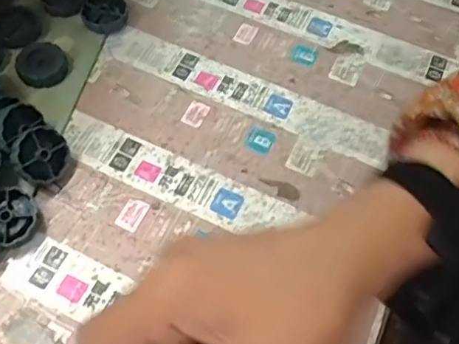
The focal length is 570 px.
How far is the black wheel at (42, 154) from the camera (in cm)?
40.0
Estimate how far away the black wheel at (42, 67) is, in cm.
45.7
